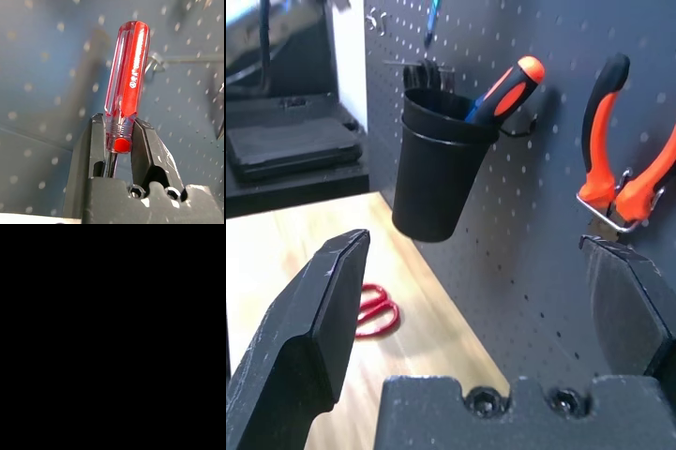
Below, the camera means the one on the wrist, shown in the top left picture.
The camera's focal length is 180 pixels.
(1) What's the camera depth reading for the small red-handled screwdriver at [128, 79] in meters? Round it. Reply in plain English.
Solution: The small red-handled screwdriver at [128, 79] lies at roughly 0.17m from the camera.
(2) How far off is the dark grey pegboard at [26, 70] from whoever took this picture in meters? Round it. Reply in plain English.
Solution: The distance between the lens and the dark grey pegboard at [26, 70] is 0.14m.
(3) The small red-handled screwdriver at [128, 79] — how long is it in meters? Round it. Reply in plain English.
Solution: A ruler laid along the small red-handled screwdriver at [128, 79] would read about 0.11m.
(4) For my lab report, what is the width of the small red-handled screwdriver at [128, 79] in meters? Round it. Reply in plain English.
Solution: The span of the small red-handled screwdriver at [128, 79] from edge to edge is 0.03m.
